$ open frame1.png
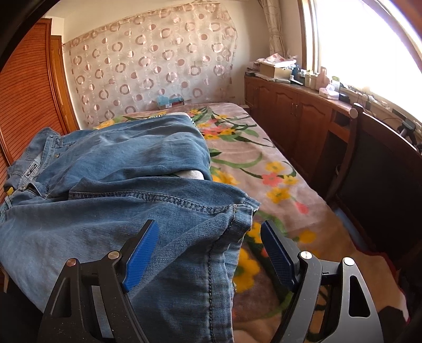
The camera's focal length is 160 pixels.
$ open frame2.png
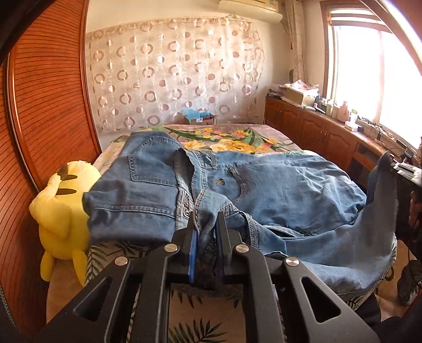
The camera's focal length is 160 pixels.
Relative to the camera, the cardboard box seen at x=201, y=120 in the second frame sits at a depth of 68.7 inches.
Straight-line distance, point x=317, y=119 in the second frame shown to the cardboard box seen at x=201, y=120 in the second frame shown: 48.9 inches.
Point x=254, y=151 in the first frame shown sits 28.5 inches from the camera.
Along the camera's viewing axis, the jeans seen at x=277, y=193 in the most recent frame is 11.7 inches out.
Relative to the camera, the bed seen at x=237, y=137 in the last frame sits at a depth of 47.6 inches.
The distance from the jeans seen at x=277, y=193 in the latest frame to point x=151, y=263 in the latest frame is 11.2 inches.
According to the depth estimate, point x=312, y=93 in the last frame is 53.5 inches from the camera.
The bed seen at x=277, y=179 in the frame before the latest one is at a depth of 22.9 inches.
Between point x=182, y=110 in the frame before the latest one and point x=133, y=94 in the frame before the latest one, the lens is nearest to point x=182, y=110 in the frame before the latest one.
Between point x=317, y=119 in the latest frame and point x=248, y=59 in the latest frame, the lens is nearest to point x=317, y=119 in the latest frame.
